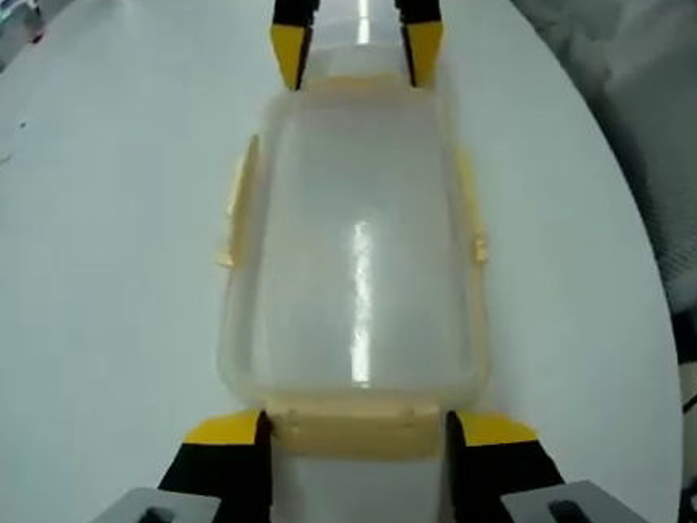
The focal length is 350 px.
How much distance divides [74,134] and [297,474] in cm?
32.5

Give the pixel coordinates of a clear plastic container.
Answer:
[355, 251]

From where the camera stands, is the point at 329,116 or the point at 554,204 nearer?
the point at 554,204

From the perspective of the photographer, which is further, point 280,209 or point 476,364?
point 280,209

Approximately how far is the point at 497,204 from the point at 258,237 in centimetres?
12.0

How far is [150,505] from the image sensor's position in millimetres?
49

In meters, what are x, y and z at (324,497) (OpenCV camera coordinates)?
(-0.010, 0.094, 0.114)

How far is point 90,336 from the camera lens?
0.147m

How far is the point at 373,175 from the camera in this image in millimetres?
173

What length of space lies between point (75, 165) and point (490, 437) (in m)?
0.315

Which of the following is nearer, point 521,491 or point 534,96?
point 521,491

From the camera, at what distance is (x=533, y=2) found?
0.867ft

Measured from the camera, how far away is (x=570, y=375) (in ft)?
0.407

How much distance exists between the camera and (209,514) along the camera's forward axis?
5.2 centimetres

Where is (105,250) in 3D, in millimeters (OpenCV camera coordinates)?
(-145, -6, 169)

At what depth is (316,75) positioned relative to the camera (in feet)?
0.703

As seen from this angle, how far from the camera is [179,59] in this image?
24.9cm

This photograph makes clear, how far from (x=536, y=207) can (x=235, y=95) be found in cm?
20.5

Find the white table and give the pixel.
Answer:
(59, 284)
